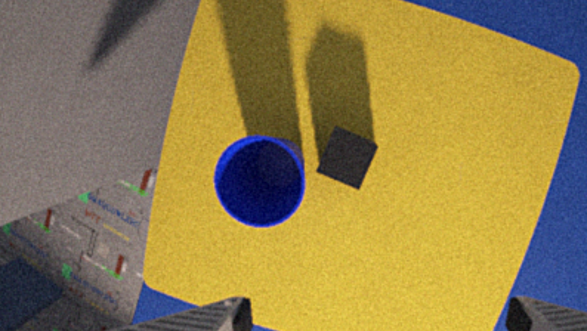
Which is the far one, point (121, 16) or the block near (346, 157)? -> Point (121, 16).
I want to know how far the cup near (260, 181) is from the camera. -> 45.2 cm.
Seen from the camera, which is farther off, point (197, 59) or point (95, 123)? -> Point (95, 123).
Less than 20 cm between the lens and point (522, 259)? Answer yes or no. -> No.
